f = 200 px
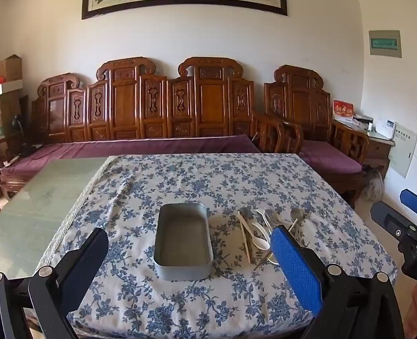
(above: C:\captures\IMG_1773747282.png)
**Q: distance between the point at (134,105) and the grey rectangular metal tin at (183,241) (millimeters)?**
1329 mm.

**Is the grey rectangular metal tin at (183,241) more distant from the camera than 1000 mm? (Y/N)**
N.

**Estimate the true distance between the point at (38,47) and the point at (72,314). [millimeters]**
2235 mm.

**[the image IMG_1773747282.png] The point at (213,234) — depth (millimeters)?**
505 mm.

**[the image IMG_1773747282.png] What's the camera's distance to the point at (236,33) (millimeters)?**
1382 mm.

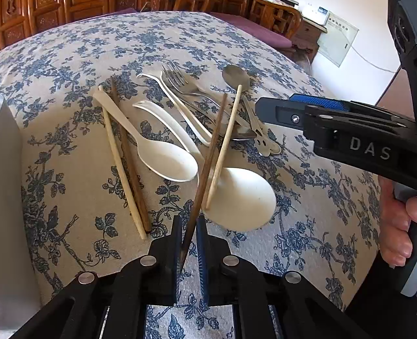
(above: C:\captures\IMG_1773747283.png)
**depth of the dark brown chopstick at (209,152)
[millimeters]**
170 mm.

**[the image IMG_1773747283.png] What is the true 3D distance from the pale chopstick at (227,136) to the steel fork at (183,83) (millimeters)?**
111 mm.

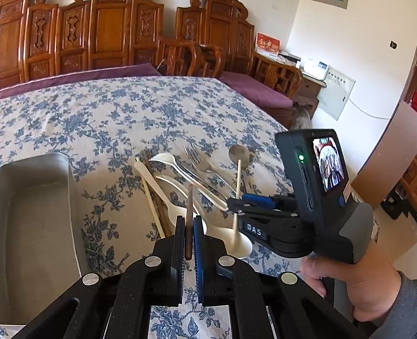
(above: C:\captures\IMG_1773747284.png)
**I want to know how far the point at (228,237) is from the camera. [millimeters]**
228 mm.

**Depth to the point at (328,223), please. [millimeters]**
127 mm.

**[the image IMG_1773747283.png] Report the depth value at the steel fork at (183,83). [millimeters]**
242 mm.

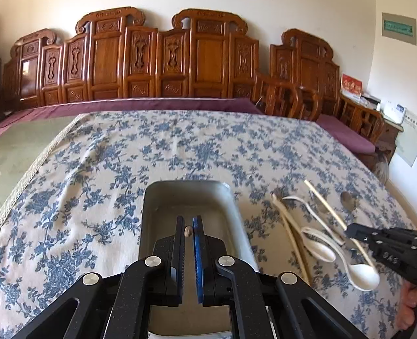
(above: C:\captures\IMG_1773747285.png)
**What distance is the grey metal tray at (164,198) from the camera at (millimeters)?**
297 mm.

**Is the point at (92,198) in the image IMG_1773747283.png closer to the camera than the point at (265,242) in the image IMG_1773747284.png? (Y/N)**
Y.

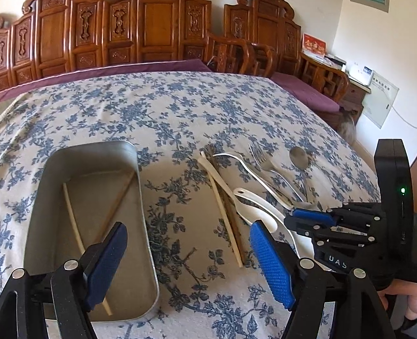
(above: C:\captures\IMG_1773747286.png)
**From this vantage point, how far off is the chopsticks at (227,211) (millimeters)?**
252 mm.

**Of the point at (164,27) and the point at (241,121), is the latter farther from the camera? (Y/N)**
N.

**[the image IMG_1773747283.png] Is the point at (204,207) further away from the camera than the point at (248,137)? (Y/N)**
N.

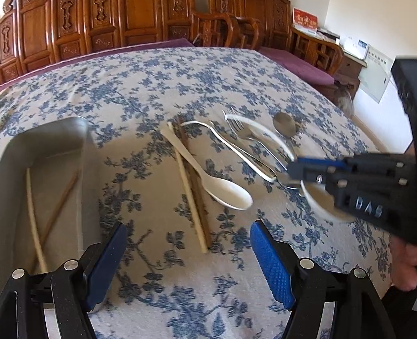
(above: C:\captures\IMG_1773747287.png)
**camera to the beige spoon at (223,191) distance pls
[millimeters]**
208 mm.

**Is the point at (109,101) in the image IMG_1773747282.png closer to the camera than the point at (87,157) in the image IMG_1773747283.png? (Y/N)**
N.

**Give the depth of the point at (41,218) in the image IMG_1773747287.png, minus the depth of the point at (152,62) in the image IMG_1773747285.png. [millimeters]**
-989 mm.

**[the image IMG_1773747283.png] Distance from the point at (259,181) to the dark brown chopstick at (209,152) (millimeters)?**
49 mm.

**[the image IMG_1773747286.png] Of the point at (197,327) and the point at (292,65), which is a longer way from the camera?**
The point at (292,65).

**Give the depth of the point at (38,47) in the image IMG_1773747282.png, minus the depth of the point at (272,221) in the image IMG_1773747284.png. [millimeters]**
975 mm.

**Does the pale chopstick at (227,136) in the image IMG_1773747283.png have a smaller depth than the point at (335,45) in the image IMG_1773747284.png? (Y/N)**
Y.

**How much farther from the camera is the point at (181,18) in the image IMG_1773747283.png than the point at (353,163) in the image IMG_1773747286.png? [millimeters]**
66 mm.

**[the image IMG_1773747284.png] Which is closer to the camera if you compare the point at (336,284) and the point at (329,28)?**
The point at (336,284).

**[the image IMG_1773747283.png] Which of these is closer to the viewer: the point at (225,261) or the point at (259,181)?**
The point at (225,261).

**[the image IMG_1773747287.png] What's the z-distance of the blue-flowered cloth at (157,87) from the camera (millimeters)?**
367 mm.

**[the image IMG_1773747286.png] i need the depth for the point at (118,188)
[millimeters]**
248 mm.

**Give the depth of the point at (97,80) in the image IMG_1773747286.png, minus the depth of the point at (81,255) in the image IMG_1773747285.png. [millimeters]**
311 mm.

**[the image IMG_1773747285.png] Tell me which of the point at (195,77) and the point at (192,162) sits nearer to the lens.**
The point at (192,162).

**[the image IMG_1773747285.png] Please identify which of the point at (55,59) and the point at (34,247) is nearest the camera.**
The point at (34,247).

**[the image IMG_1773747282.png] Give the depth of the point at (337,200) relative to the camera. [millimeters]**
647 mm.

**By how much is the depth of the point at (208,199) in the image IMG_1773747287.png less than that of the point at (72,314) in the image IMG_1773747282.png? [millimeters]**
41 mm.

